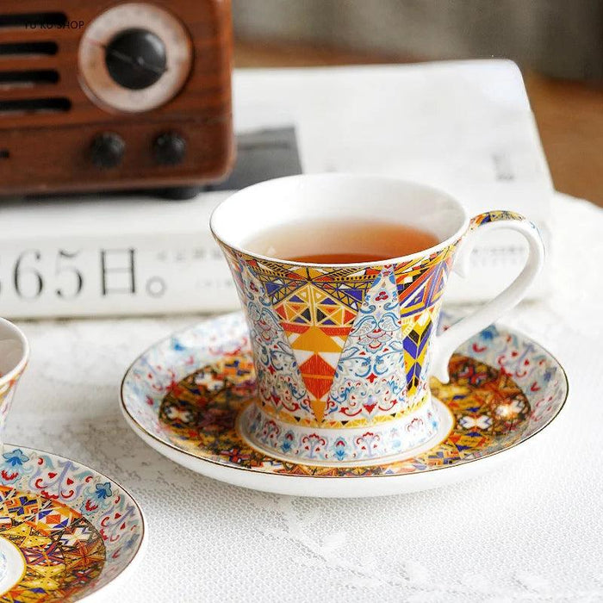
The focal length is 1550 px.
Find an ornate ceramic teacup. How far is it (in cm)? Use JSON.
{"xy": [353, 319], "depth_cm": 49.2}
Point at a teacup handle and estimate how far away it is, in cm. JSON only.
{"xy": [501, 298], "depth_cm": 52.4}
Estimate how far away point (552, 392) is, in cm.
52.6
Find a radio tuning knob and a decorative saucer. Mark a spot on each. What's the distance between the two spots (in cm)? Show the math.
Radio tuning knob: at (135, 59), depth: about 60.9 cm
Decorative saucer: at (221, 385), depth: about 56.2 cm
Offset across the image: about 13.1 cm
Depth offset = 60.9 - 56.2 = 4.7 cm
Total distance = sqrt(offset across the image^2 + depth offset^2) = sqrt(13.1^2 + 4.7^2) = 13.9 cm
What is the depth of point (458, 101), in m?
0.732
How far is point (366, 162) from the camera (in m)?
0.684
